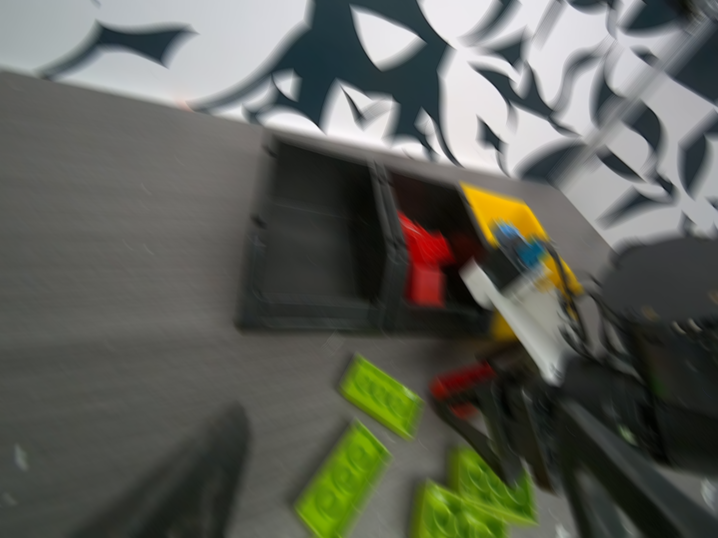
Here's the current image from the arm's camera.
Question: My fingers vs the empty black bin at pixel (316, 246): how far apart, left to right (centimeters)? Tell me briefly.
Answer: 8.8 centimetres left, approximately.

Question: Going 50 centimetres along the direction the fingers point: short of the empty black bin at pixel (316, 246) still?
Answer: No

